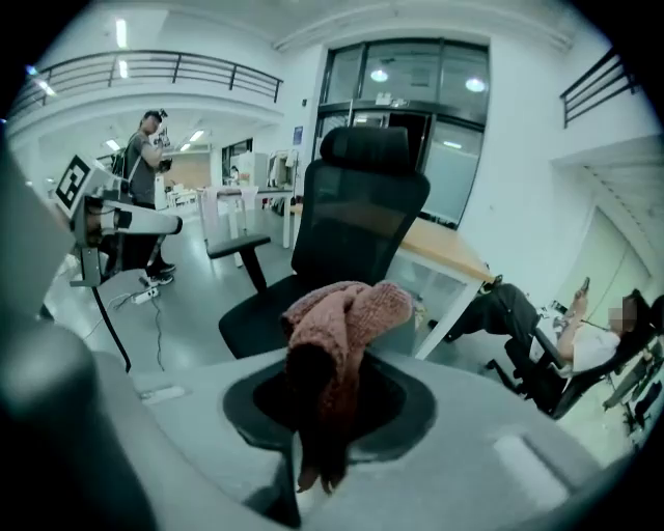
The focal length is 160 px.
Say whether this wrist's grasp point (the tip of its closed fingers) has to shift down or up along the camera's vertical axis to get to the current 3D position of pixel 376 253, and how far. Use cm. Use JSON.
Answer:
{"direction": "up", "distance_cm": 10.9}

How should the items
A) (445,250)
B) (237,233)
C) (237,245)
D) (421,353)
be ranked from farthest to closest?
(237,233) > (421,353) > (445,250) > (237,245)

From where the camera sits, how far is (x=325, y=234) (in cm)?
66.0

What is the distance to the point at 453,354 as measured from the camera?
95.3 cm

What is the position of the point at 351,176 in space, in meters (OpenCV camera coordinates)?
(0.069, -0.363, 0.570)

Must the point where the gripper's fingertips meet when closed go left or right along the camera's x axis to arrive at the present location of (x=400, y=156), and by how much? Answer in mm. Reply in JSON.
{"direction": "right", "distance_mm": 230}

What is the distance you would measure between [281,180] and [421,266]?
137.42 inches

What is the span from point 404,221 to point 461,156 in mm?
2961

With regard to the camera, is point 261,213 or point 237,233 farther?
point 261,213

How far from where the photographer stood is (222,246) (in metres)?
0.449

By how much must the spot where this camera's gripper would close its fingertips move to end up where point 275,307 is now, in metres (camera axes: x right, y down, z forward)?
(-0.220, 0.100, 0.477)

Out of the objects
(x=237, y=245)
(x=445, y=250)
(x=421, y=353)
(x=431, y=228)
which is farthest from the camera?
(x=431, y=228)

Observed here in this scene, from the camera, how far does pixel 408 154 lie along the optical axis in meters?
0.414

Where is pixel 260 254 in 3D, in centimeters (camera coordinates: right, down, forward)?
(-89.0, -16.9, 182.0)

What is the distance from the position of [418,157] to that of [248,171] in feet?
14.098

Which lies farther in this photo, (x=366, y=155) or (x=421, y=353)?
(x=421, y=353)

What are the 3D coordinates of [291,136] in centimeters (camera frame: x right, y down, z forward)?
(-103.6, -320.4, 309.1)

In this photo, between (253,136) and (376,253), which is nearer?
(376,253)

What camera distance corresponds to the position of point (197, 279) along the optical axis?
1256mm

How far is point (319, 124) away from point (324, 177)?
3.839m

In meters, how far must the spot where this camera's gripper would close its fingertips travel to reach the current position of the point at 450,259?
0.576

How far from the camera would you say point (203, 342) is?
2.582ft

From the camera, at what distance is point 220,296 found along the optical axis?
1.154 m

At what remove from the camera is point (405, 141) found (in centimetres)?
40.4

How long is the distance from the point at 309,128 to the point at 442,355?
176.49 inches

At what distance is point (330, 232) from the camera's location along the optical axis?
65.0 cm

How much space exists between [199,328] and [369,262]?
46.68 inches
